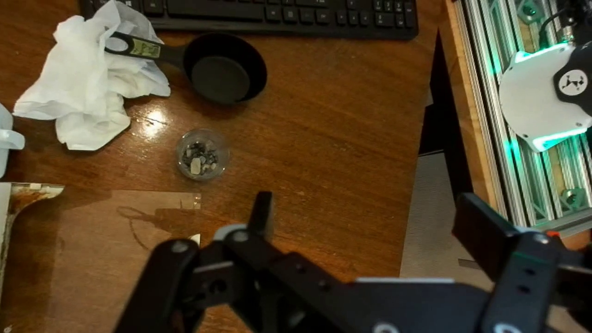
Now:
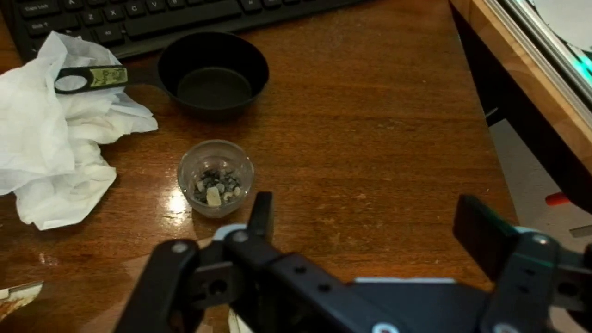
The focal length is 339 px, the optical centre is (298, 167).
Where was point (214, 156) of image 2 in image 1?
[206, 137]
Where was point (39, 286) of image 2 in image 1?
[61, 188]
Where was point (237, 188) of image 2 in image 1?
[213, 164]
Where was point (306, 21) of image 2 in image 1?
[313, 40]
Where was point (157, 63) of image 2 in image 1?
[185, 50]
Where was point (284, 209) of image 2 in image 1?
[243, 185]
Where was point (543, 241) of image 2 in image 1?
on the gripper
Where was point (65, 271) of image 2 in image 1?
[76, 180]
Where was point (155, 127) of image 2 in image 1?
[168, 94]
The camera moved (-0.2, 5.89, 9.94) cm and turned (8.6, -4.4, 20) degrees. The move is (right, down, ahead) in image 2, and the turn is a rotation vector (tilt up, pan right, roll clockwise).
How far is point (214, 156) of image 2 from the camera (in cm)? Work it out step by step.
Same point in image 1: (206, 137)
Lens distortion: small
With the camera's turn undone = (206, 137) rotated by (-8.6, 4.4, -20) degrees = (237, 215)
Parallax in y = 215 - 156 = 59 px
Pixels from centre = 215 - 167 = 48 px
Depth = (focal length * move down - pixels from centre * move ahead) / parallax = (339 * 5.89 - 48 * 9.94) / 59 = (1996.71 - 477.12) / 59 = 1519.59 / 59 = 25.8 cm
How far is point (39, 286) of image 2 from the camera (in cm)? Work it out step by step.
Same point in image 1: (61, 188)
Lens distortion: small
With the camera's turn undone = (61, 188) rotated by (-8.6, 4.4, -20) degrees = (119, 312)
Parallax in x = 119 - 39 = 80 px
Pixels from centre = 119 - 298 = -179 px
Depth = (focal length * move right - pixels from centre * move ahead) / parallax = (339 * (-0.2) - (-179) * 9.94) / 80 = (-67.8 - (-1779.26)) / 80 = 1711.46 / 80 = 21.4 cm
